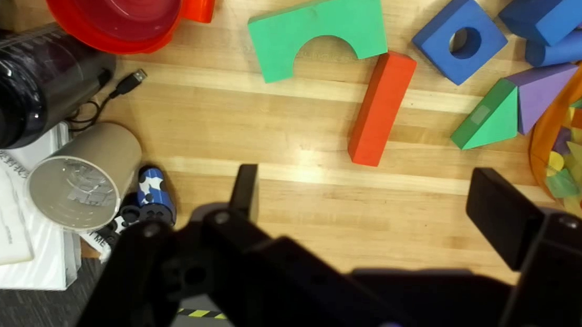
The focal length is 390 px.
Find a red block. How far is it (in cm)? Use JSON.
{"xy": [382, 106], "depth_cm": 48.0}
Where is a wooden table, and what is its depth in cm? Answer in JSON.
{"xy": [210, 106], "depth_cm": 50.7}
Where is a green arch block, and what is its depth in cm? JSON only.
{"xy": [321, 27], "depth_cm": 43.6}
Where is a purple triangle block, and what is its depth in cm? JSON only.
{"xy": [543, 96], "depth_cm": 48.9}
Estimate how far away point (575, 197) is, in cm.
50.3
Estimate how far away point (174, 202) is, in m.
0.567
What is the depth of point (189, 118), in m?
0.513
